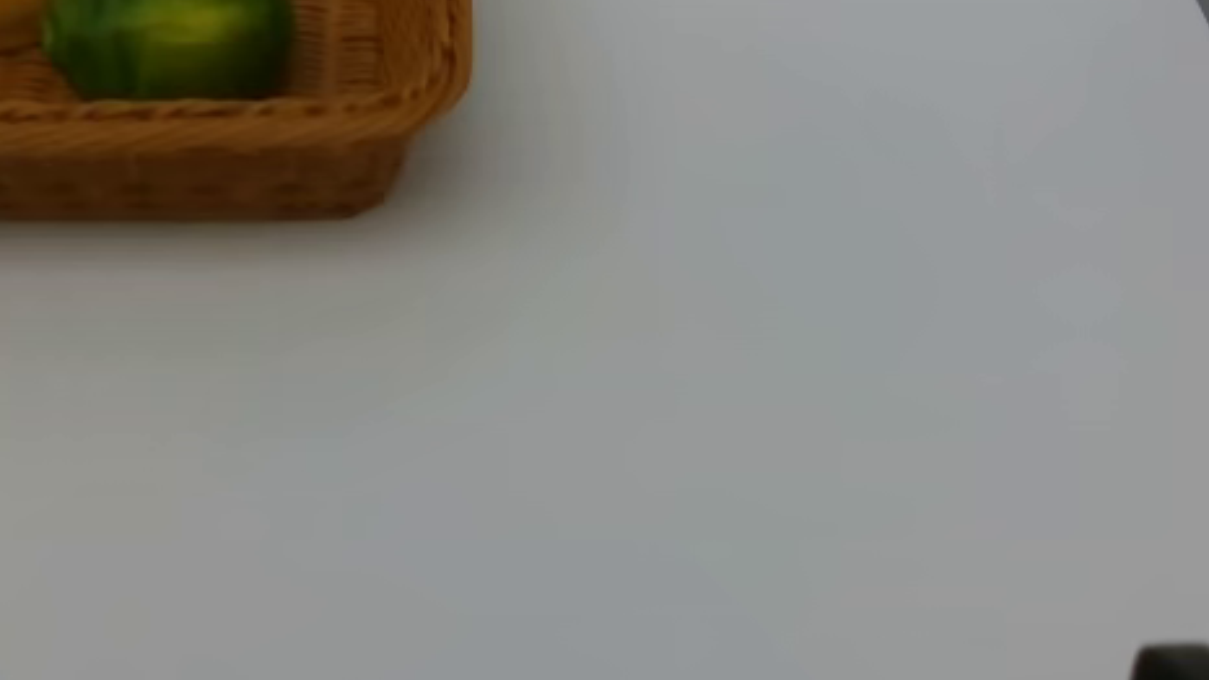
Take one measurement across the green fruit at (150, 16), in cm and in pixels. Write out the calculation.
Real size ≈ 8.3 cm
Edges: (45, 16), (291, 16)
Apparent size = 291 − 45 = 246 px
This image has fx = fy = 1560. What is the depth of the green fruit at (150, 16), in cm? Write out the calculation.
Depth = focal length × real size ÷ apparent size = 1560 × 8.3 ÷ 246 = 52.6 cm
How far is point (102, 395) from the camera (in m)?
0.488
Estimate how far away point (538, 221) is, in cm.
55.0
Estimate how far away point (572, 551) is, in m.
0.451
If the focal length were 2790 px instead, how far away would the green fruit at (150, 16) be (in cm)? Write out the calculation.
Depth = focal length × real size ÷ apparent size = 2790 × 8.3 ÷ 246 = 94.1 cm
